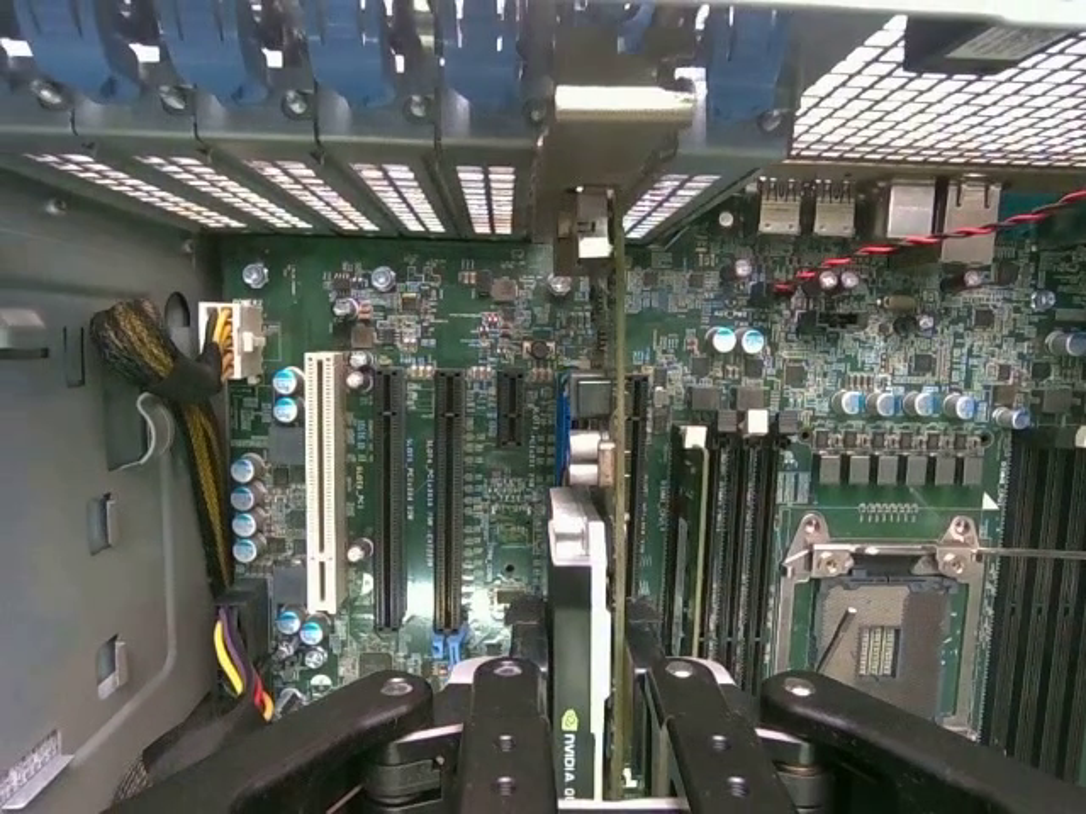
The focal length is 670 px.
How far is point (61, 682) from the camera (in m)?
0.15
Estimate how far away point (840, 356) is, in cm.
23.2
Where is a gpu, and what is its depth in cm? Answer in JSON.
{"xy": [581, 585], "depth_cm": 12.8}
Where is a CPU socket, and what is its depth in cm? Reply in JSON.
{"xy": [883, 630], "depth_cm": 24.2}
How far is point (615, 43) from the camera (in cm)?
10.5
